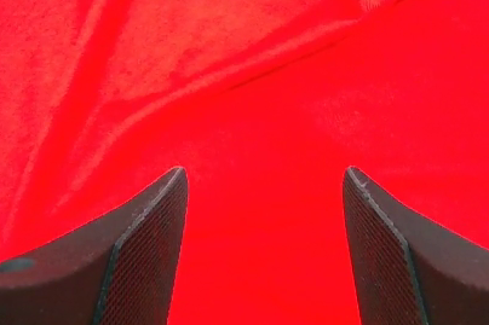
The red fabric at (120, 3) closer than 0.07 m to the fingertips?
A. No B. Yes
A. No
